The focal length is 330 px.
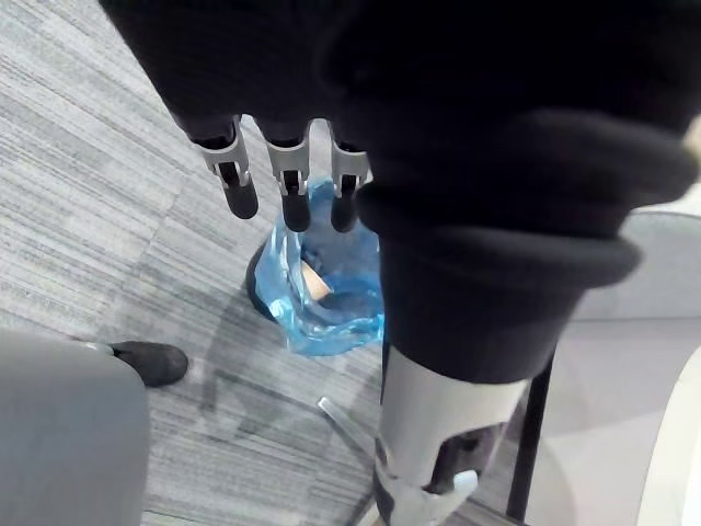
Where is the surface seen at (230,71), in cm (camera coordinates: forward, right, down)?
(6.3, -2.4, -3.9)

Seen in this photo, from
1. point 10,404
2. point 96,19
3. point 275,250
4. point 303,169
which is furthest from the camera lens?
point 96,19

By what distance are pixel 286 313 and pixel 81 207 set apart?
0.385 m

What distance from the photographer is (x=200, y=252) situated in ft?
1.895

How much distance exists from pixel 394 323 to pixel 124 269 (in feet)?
1.943

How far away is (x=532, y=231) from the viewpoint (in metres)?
0.044

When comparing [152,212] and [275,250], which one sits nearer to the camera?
[275,250]

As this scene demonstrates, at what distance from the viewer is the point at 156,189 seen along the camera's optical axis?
55.1cm

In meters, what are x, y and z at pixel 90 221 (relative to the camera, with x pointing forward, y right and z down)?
(0.500, -0.408, -0.080)

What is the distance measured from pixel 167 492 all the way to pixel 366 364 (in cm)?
40.8

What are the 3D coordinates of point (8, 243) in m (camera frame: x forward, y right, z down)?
(0.448, -0.484, -0.043)

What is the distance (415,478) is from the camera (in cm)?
6.8

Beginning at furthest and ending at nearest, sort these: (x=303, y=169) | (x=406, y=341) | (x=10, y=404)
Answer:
(x=303, y=169) → (x=10, y=404) → (x=406, y=341)

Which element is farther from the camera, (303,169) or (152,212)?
(152,212)

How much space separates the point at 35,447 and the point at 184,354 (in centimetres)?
44.7

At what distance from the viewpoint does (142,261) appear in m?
0.531

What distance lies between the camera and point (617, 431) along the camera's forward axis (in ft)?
2.741

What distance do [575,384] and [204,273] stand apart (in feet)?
3.425

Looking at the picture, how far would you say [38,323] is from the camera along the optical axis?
45.7cm

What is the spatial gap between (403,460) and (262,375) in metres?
0.592

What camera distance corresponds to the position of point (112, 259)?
510mm

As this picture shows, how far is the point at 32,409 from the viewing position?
0.127 metres

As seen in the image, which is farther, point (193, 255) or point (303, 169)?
point (193, 255)
